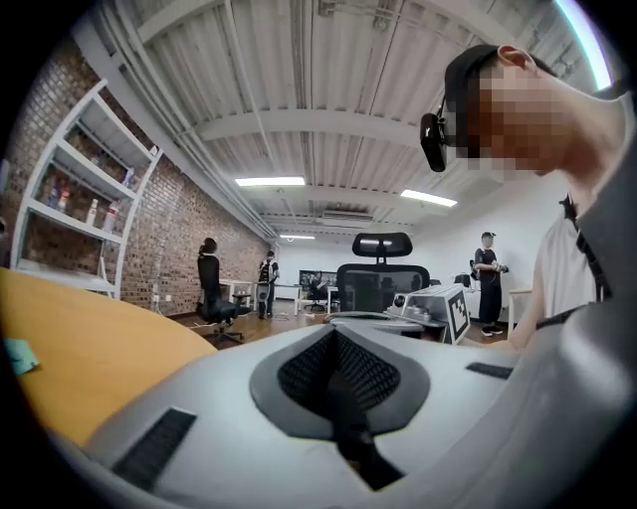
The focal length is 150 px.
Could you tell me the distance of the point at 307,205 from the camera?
4034 mm

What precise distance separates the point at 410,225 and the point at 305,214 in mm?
3590

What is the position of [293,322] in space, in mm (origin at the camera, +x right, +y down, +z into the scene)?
(-726, 1454, 2820)

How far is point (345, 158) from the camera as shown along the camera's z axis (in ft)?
7.82

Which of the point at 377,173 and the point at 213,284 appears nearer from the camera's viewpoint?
the point at 213,284

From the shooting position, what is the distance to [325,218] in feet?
13.24

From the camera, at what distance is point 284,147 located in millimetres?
2143

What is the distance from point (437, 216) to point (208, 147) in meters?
5.58

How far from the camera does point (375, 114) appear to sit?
1.51 metres

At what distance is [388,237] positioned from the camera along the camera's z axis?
0.91 meters

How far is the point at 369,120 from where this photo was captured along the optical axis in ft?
5.01

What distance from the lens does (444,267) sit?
3310 mm

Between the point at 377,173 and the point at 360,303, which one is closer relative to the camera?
the point at 360,303

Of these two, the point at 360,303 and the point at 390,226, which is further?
the point at 390,226

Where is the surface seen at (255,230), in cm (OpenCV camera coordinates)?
(-224.4, -62.5, 428.5)

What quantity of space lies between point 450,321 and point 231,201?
395.8cm

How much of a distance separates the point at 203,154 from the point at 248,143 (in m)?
0.73
